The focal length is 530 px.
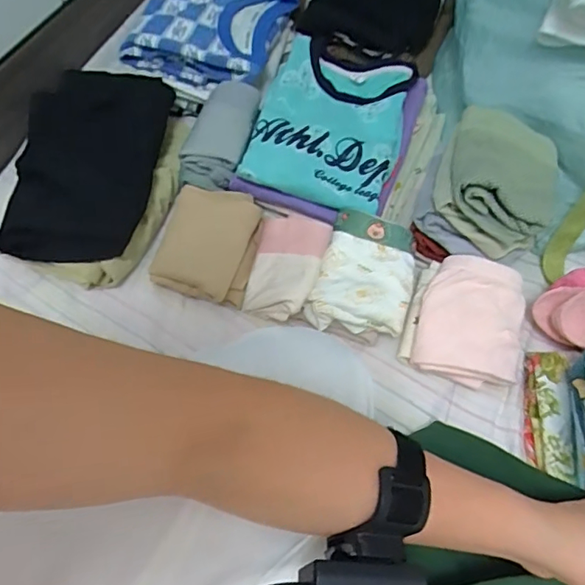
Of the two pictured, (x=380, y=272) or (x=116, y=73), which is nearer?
(x=380, y=272)

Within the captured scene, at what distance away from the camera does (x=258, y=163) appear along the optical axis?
1.777 ft

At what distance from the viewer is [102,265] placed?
52.7cm

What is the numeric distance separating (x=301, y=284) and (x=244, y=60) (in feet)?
0.915

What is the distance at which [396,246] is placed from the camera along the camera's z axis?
0.506 metres

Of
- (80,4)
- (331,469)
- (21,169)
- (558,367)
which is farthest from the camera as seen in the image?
(80,4)

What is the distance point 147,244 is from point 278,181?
0.155m

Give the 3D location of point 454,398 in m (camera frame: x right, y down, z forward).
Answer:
(0.145, 0.095, 0.472)

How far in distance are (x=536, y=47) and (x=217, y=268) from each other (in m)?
0.369

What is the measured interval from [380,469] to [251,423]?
0.084 meters

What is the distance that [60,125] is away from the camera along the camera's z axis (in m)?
0.544

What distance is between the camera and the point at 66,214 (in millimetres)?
521

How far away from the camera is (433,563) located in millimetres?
362

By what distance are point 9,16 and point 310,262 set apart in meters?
0.583

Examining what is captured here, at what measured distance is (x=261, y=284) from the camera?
1.680 feet

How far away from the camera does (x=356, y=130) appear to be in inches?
21.92

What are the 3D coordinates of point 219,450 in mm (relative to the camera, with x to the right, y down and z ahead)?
(-38, 83, 276)

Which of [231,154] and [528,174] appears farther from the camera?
[231,154]

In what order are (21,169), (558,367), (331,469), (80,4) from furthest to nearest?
(80,4), (21,169), (558,367), (331,469)

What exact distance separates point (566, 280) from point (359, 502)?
0.308m

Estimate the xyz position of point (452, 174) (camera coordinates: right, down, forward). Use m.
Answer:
(0.139, -0.103, 0.459)

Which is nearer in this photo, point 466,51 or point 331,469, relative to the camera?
point 331,469

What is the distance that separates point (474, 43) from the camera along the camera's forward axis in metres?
0.534
